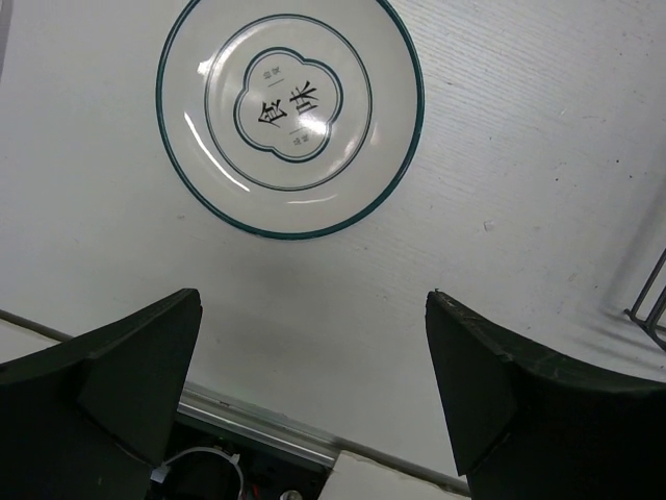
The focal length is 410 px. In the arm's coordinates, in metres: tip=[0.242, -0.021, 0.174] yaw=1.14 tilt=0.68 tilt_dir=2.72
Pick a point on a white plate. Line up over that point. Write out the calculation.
White plate: pixel (289, 99)
Spot straight below the gripper: (321, 231)
Gap right in the picture: about -0.022 m
Gap up in the picture: about 0.093 m
Picture right, in the arm's axes = (cos(yaw), sin(yaw)) = (cos(1.14), sin(1.14)) = (0.418, 0.909)
Picture up, in the arm's axes = (-sin(yaw), cos(yaw)) = (-0.909, 0.418)
Move = gap right * picture right + gap up * picture up = -0.022 * (0.418, 0.909) + 0.093 * (-0.909, 0.418) = (-0.094, 0.019) m
Goal = tip + move = (0.242, -0.021) + (-0.094, 0.019) = (0.148, -0.002) m
Length of the move = sqrt((-0.094)^2 + 0.019^2) = 0.096 m
Lined up before moving (within 0.02 m)? 0.096 >= 0.02, so no
